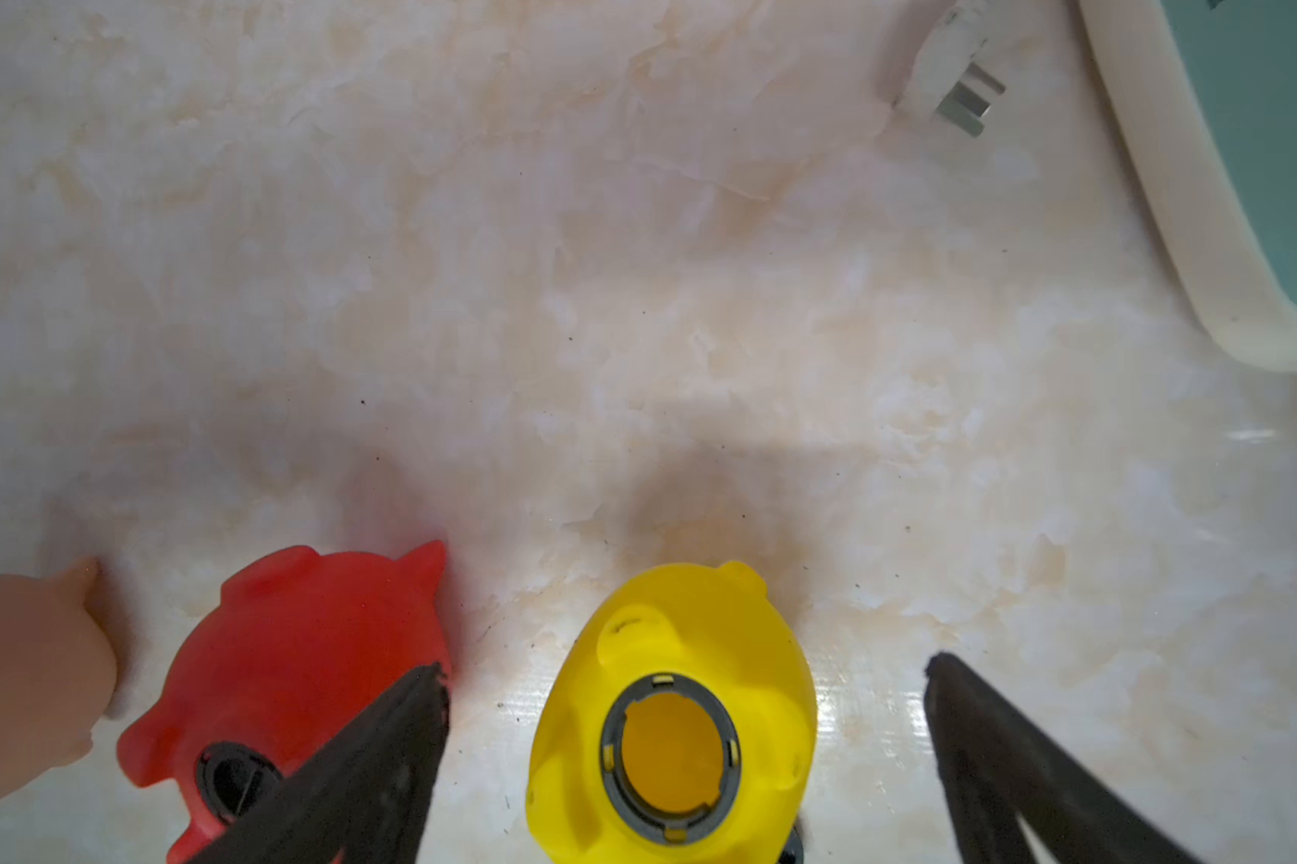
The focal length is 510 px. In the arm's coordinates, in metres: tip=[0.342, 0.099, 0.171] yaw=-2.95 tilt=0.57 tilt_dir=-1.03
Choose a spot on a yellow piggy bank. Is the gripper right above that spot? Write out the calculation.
Yellow piggy bank: at (684, 616)
Spot straight below the gripper: (756, 533)
Gap right in the picture ≈ -0.016 m
Gap up in the picture ≈ -0.011 m
Picture right, in the arm's axes = (cos(yaw), sin(yaw)) = (cos(-2.95), sin(-2.95)) = (-0.982, -0.190)
Picture up, in the arm's axes = (-sin(yaw), cos(yaw)) = (0.190, -0.982)
Move = gap right × picture right + gap up × picture up = -0.016 × (-0.982, -0.190) + (-0.011) × (0.190, -0.982) = (0.014, 0.014) m
New position = tip + move = (0.342, 0.099) + (0.014, 0.014) = (0.356, 0.113) m
Distance to move = √(0.014² + 0.014²) = 0.01980 m
Lined up (within 0.02 m)? 0.01980 < 0.02, so yes
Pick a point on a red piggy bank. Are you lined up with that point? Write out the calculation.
Red piggy bank: at (302, 639)
Spot straight below the gripper: (756, 533)
Gap right in the picture ≈ -0.174 m
Gap up in the picture ≈ -0.034 m
Picture right, in the arm's axes = (cos(yaw), sin(yaw)) = (cos(-2.95), sin(-2.95)) = (-0.982, -0.190)
Picture up, in the arm's axes = (-sin(yaw), cos(yaw)) = (0.190, -0.982)
Move = gap right × picture right + gap up × picture up = -0.174 × (-0.982, -0.190) + (-0.034) × (0.190, -0.982) = (0.164, 0.066) m
New position = tip + move = (0.342, 0.099) + (0.164, 0.066) = (0.506, 0.165) m
Distance to move = √(0.164² + 0.066²) = 0.177 m
Lined up (within 0.02 m)? 0.177 ≥ 0.02, so no
